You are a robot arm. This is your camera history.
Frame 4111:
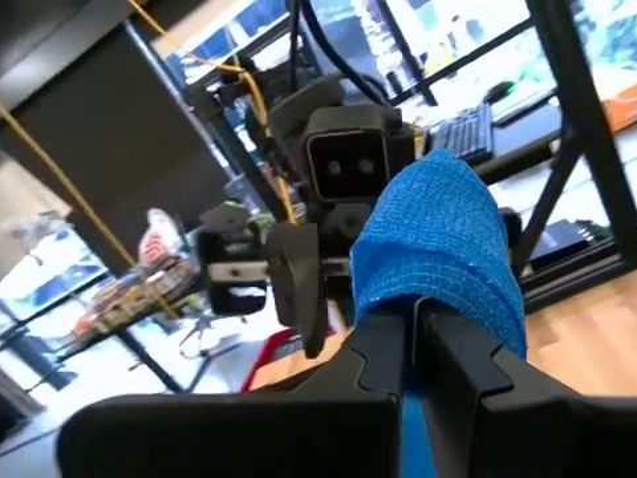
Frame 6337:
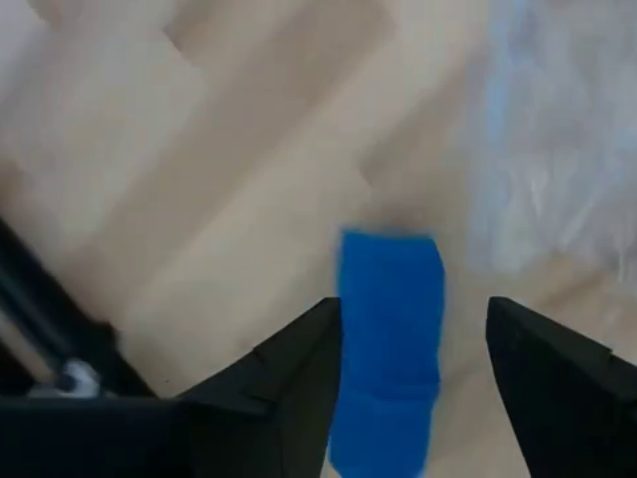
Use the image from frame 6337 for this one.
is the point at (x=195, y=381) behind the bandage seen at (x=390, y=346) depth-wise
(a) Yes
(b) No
a
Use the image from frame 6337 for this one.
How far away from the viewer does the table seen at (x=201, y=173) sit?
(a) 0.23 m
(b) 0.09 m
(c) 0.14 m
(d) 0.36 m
a
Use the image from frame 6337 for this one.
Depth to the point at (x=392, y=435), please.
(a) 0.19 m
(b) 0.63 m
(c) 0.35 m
a
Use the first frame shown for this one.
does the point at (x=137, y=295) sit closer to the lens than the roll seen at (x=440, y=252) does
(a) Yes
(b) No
b
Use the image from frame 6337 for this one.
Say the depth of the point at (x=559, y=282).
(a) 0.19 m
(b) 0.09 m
a
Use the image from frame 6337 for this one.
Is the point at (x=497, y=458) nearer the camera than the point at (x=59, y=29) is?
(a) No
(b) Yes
b
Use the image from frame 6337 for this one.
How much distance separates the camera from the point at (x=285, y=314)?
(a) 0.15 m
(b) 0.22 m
b
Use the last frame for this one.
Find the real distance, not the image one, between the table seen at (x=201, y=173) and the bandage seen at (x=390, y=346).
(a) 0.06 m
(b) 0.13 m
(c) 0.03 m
b
